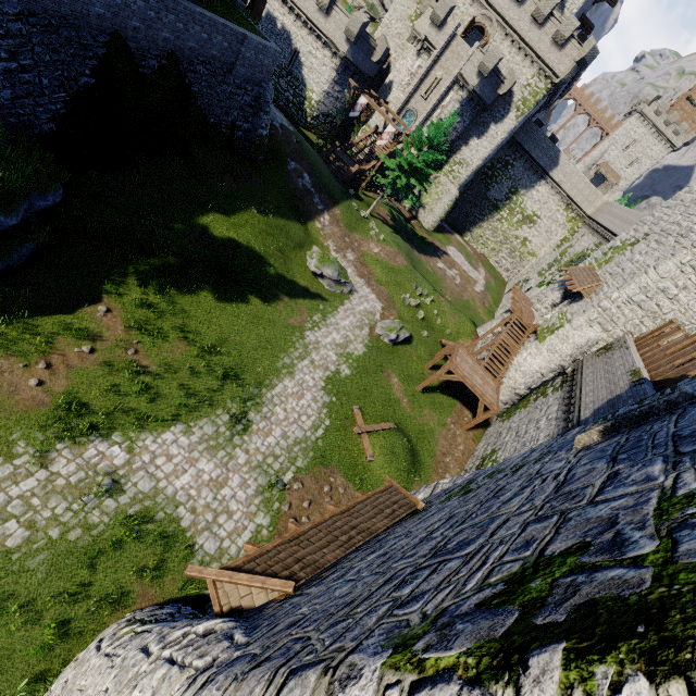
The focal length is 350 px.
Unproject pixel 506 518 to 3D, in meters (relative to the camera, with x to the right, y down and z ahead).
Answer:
(1.80, 1.94, 3.96)

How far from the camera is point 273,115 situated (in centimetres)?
2852

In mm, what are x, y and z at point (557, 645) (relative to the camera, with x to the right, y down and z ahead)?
(904, 1285, 1503)

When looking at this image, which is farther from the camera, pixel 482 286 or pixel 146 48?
pixel 482 286

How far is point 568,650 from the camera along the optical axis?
1438 mm

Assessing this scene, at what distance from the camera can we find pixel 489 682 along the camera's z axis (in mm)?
1560

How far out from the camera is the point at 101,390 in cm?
1152

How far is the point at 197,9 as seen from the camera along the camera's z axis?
15430mm

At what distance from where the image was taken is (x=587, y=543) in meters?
2.31

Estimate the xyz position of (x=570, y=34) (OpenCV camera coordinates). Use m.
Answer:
(21.99, -31.02, 34.41)

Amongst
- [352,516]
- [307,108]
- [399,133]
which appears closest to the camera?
[352,516]

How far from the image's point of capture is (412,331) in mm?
27625

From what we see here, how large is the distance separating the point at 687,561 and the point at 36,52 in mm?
19655

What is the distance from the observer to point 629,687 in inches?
47.4

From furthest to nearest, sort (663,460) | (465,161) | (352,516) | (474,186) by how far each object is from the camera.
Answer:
(474,186) > (465,161) > (352,516) > (663,460)

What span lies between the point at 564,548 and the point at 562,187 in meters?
57.0

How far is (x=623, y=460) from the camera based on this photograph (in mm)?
3842

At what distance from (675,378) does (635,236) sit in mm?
15957

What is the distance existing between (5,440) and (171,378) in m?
4.78

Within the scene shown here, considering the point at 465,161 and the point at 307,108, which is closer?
the point at 307,108

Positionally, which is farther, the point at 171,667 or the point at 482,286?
the point at 482,286

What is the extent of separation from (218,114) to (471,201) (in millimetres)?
41409

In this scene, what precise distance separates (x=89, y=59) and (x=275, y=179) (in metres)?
12.9
